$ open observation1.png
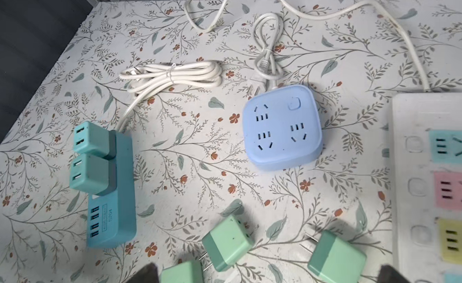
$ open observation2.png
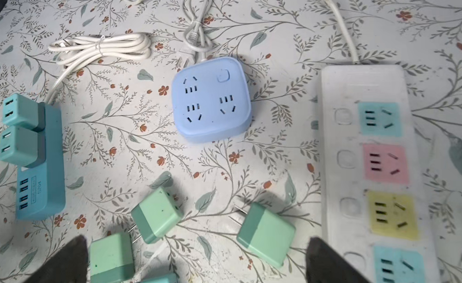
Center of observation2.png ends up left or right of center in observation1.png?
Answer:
Right.
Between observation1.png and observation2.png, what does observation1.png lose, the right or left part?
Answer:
Right.
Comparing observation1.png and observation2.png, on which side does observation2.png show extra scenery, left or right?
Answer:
Right.
